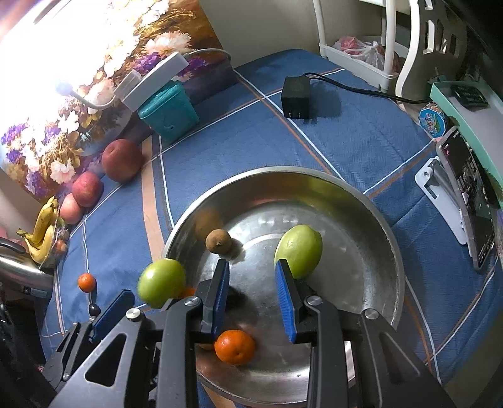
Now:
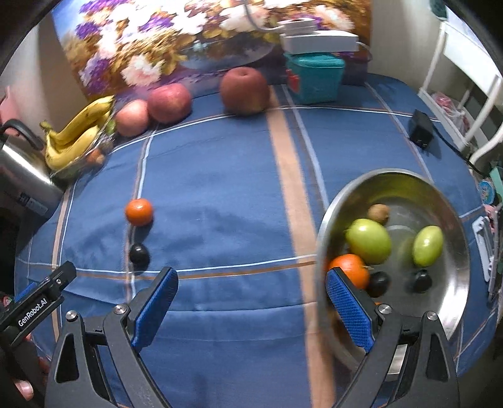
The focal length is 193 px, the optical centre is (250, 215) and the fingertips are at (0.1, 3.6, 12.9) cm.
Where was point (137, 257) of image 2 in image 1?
[93, 313]
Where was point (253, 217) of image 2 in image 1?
[136, 269]
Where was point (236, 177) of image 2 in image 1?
[125, 240]
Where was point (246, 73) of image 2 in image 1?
[113, 147]
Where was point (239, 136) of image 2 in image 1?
[126, 202]
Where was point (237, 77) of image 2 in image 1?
[107, 156]
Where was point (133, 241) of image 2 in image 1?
[91, 302]
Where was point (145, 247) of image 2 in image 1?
[97, 305]
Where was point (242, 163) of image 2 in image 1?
[128, 227]
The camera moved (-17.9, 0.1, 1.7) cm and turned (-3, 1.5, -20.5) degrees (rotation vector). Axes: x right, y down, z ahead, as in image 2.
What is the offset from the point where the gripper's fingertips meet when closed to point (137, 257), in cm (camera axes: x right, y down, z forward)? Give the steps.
Same point in image 1: (93, 313)
Lens distortion: too large to triangulate
Estimated depth: about 18.9 cm
Right of the camera: about -12.8 cm
Down from the camera: about 4.8 cm
From the fingertips = (right, down, depth) - fingertips = (-12.8, 4.8, 18.9) - (0.1, 3.6, 12.9) = (-12.9, 1.2, 6.0) cm
Would the fingertips close on that exact spot? no
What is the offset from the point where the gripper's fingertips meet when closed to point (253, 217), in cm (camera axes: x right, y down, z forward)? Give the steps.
Same point in image 1: (136, 269)
Lens distortion: too large to triangulate
Estimated depth: about 20.3 cm
Right of the camera = (x - centre x) * depth / focal length = (253 - 250) * 20.3 / 193 = 0.3 cm
Down from the camera = (y - centre y) * depth / focal length = (217 - 215) * 20.3 / 193 = 0.2 cm
From the fingertips = (right, down, depth) - fingertips = (0.3, 0.2, 20.3) - (0.1, 3.6, 12.9) = (0.2, -3.4, 7.4) cm
Would the fingertips close on that exact spot? no
